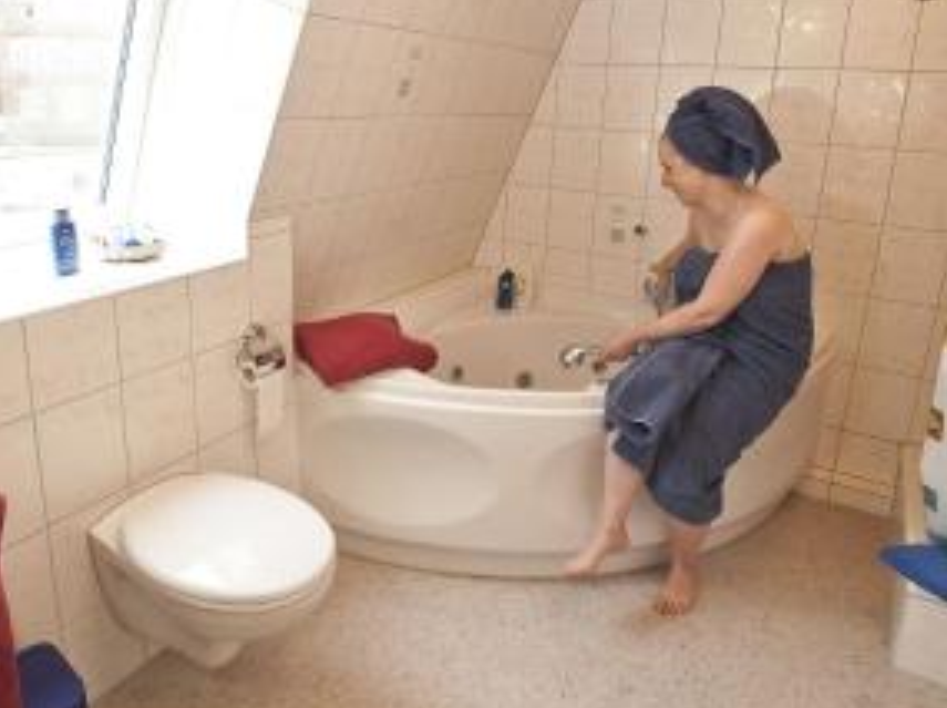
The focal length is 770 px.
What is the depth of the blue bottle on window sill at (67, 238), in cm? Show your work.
Opposite edges: (63, 208), (67, 276)
Actual size ≈ 15.1 cm
Apparent size = √((67 − 63)² + (276 − 208)²) = 68 px
Depth = focal length × actual size ÷ apparent size = 770 × 15.1 ÷ 68 = 171.0 cm
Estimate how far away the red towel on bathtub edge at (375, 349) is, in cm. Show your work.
Opposite edges: (302, 363), (429, 342)
Actual size ≈ 35.5 cm
Apparent size = √((429 − 302)² + (363 − 342)²) = 129 px
Depth = focal length × actual size ÷ apparent size = 770 × 35.5 ÷ 129 = 211.9 cm
